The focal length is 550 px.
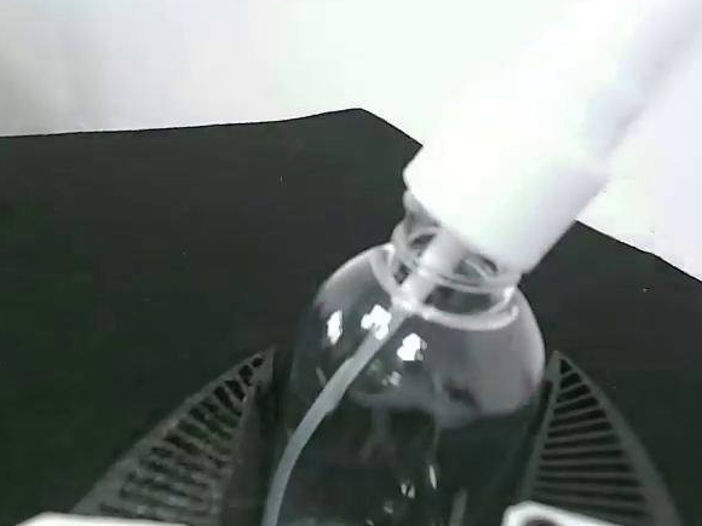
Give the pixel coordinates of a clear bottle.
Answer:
[466, 345]

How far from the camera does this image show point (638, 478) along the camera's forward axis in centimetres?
8.7

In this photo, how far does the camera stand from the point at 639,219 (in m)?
0.362

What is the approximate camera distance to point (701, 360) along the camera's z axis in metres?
0.236

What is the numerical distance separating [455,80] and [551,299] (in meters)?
0.251

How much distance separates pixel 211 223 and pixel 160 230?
0.024 m

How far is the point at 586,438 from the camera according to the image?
96 mm

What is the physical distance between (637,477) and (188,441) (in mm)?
74

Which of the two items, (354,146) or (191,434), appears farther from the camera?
(354,146)

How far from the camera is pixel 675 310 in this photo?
26.9cm

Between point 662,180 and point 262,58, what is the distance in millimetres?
459

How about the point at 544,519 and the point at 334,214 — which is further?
the point at 334,214

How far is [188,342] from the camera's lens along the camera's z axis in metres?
0.193

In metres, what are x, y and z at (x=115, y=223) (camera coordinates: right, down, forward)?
(-0.109, -0.018, 0.252)

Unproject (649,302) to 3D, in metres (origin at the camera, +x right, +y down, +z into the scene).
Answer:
(0.144, 0.019, 0.271)

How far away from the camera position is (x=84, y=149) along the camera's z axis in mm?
308

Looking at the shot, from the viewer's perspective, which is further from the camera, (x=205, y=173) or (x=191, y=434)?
(x=205, y=173)

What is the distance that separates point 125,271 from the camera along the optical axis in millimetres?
223
